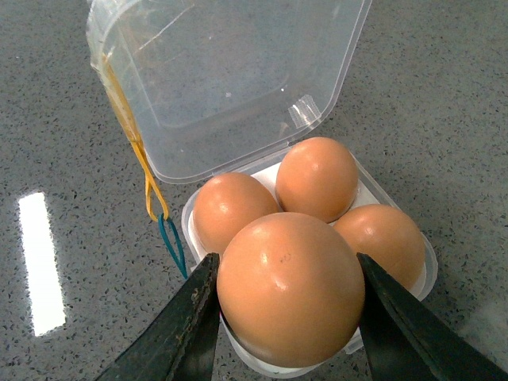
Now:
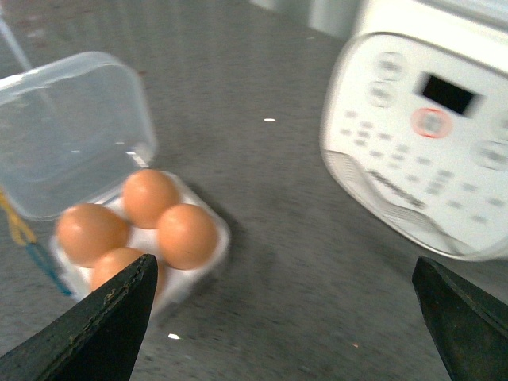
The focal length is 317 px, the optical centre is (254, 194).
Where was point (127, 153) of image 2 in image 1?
[290, 107]
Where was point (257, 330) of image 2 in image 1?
out of view
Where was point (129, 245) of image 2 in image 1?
hidden
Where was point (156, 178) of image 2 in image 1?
[336, 153]
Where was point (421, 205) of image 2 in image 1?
out of view
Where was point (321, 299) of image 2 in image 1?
out of view
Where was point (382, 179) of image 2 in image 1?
out of view
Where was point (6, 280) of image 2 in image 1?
[116, 242]
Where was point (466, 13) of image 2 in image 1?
out of view
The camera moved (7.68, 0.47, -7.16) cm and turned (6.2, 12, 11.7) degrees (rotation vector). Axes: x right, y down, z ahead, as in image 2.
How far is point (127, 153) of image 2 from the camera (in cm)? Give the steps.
Match in image 1: (290, 107)
Lens distortion: small
With the camera's turn undone = (290, 107) rotated by (-6.2, -12, -11.7) degrees = (209, 144)
Shift in x = 209 - 127 = 82 px
Pixels from centre = 209 - 254 = -45 px
Depth = (focal length × move right - pixels from centre × move ahead) / shift = (317 × 7.68 - (-45) × (-7.16)) / 82 = (2434.56 - 322.2) / 82 = 2112.36 / 82 = 25.8 cm
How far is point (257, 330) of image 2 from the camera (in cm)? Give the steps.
Match in image 1: out of view, so can't triangulate
Depth ≈ 22.0 cm
